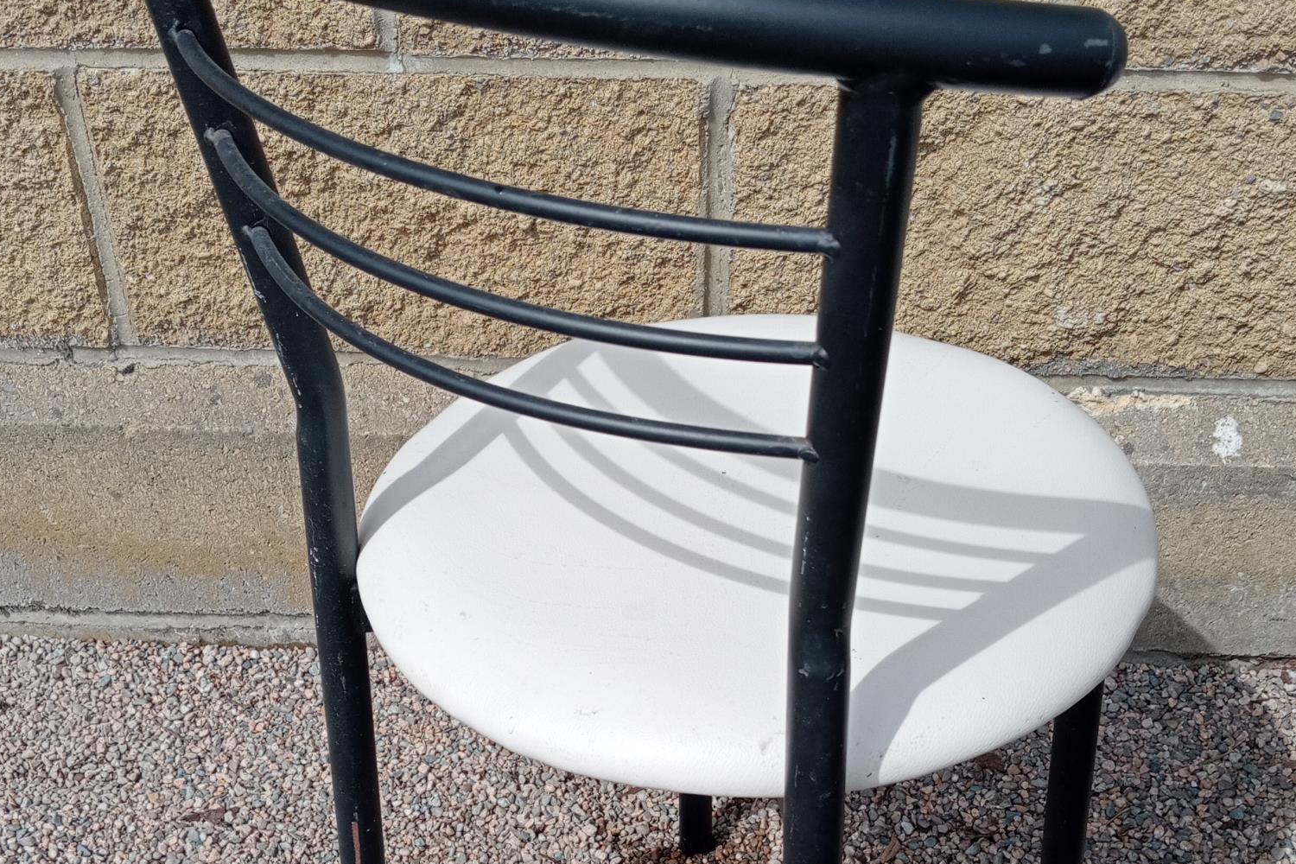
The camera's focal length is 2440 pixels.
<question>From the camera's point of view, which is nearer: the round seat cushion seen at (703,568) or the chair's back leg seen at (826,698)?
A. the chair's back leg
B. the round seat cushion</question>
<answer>A</answer>
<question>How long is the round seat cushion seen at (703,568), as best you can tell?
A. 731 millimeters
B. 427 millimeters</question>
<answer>B</answer>
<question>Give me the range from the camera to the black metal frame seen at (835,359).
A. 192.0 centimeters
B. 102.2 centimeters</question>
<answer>B</answer>
